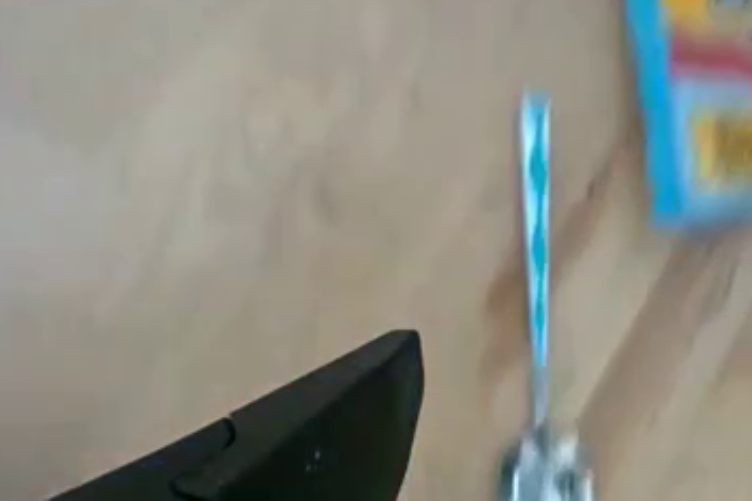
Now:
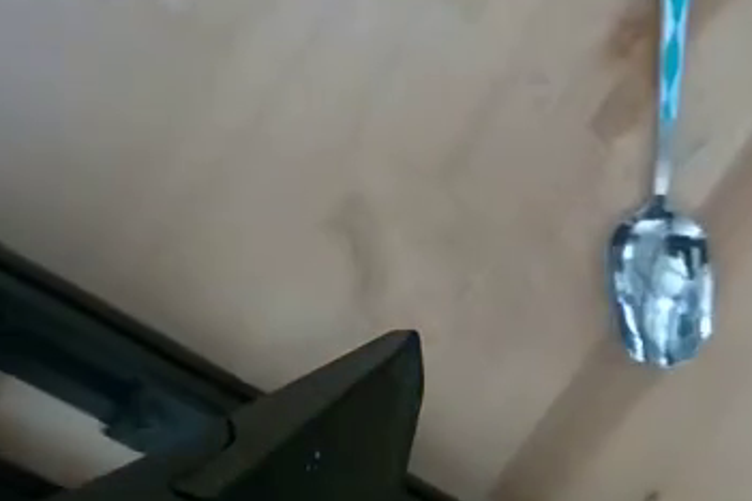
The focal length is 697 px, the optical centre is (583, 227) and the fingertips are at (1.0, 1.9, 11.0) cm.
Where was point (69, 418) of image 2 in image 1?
out of view
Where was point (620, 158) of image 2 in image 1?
[502, 397]
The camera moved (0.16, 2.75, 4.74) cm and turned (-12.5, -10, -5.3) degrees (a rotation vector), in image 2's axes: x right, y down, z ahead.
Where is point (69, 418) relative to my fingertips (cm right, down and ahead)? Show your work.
In image 1: out of view, so can't triangulate
Depth: about 19.8 cm
Right of the camera: about -14.8 cm
Down from the camera: about 5.5 cm
From the fingertips = (right, down, depth) - fingertips = (-14.8, 5.5, 19.8) - (1.0, 1.9, 11.0) = (-15.8, 3.6, 8.8) cm
Between the fingers? no
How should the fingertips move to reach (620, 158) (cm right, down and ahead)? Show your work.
In image 1: (502, 397)
Lens distortion: small
Without the rotation = (502, 397) rotated by (12.5, 10, 5.3) degrees = (617, 239)
Parallax in y = 239 - 158 = 81 px
Pixels from centre = 239 - 227 = 12 px
Depth = (focal length * move down - pixels from centre * move ahead) / parallax = (697 * 2.75 - 12 * 4.74) / 81 = (1916.75 - 56.88) / 81 = 1859.87 / 81 = 23.0 cm
Right of the camera = (x - centre x) * depth / focal length = (620 - 583) * 23.0 / 697 = 1.2 cm
Down from the camera = (y - centre y) * depth / focal length = (158 - 227) * 23.0 / 697 = -2.3 cm
From the fingertips = (right, down, depth) - fingertips = (1.2, -2.3, 23.0) - (1.0, 1.9, 11.0) = (0.2, -4.2, 12.0) cm
Between the fingers? no
